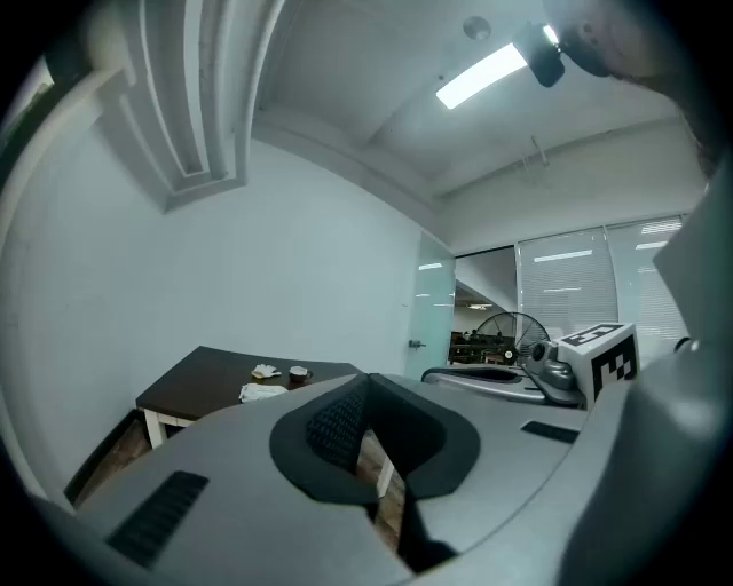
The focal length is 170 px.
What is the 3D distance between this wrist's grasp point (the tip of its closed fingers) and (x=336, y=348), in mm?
1575

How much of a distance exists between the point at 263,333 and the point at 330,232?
43.26 inches

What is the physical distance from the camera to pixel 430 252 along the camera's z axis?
2457 mm

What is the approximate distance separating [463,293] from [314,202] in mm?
3647

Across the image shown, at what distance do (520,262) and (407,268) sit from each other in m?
1.59

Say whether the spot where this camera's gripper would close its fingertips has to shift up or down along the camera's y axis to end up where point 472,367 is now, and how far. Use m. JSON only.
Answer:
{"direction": "down", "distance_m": 0.024}

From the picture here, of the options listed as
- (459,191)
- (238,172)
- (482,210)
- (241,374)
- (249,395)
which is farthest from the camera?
(459,191)

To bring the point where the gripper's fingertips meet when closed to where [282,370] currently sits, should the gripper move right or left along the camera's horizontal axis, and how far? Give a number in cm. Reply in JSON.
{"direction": "left", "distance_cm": 58.9}

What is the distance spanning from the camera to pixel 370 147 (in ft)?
7.19

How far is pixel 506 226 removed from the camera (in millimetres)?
2114

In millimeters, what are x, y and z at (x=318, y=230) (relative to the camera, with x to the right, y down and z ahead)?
(-472, -592, 1571)

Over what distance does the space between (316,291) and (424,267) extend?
1.55 m

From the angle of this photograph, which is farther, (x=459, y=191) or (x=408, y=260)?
(x=459, y=191)

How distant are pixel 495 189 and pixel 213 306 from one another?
3965 millimetres

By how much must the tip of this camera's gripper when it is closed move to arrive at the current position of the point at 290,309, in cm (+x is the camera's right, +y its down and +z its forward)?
(-66.4, 9.2, 127.1)

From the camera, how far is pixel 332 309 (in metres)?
1.59

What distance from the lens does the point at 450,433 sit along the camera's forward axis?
0.04 metres

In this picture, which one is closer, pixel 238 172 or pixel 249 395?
pixel 249 395

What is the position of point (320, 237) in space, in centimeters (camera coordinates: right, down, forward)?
(-45.8, -52.3, 157.3)

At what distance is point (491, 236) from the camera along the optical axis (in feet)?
7.51

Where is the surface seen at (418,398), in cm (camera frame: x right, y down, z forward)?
(2.4, 5.2, 7.5)

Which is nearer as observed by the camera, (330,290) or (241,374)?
(241,374)

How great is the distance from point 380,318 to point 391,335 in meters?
0.25

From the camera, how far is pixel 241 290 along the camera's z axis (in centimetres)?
117.4

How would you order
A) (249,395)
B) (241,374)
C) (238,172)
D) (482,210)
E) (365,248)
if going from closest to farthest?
(249,395) < (241,374) < (238,172) < (365,248) < (482,210)

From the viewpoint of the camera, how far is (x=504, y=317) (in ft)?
6.04

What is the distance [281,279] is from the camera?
135.5 cm
